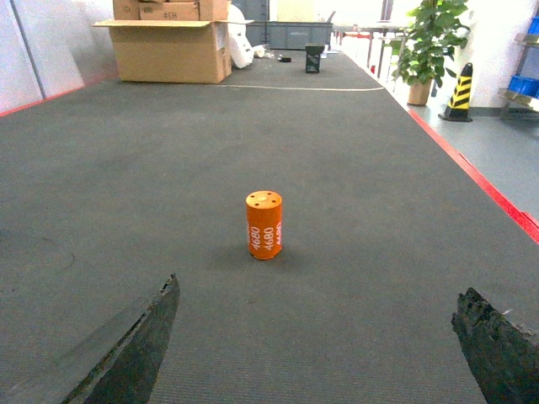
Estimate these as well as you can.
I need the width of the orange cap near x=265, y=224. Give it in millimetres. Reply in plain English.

The width of the orange cap near x=265, y=224 is 43 mm.

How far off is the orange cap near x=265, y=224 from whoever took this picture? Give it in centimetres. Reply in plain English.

The depth of the orange cap near x=265, y=224 is 41.5 cm.

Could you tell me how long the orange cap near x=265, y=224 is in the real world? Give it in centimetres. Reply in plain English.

Taking its longest dimension, the orange cap near x=265, y=224 measures about 9.1 cm.

